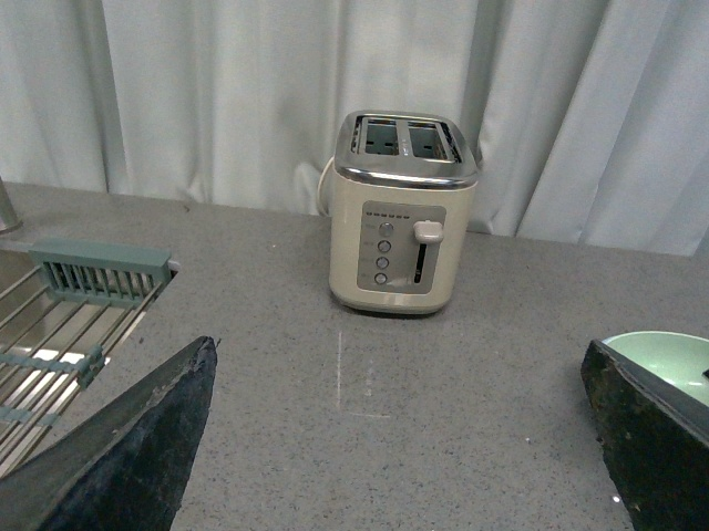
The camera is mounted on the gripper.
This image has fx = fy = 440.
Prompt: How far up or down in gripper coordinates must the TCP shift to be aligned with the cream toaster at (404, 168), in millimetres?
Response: Move the gripper 64 millimetres down.

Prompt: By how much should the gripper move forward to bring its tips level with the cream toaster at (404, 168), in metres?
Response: Estimated 0.353 metres.

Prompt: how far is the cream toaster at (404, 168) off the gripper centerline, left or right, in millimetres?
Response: Maybe 41 millimetres right.

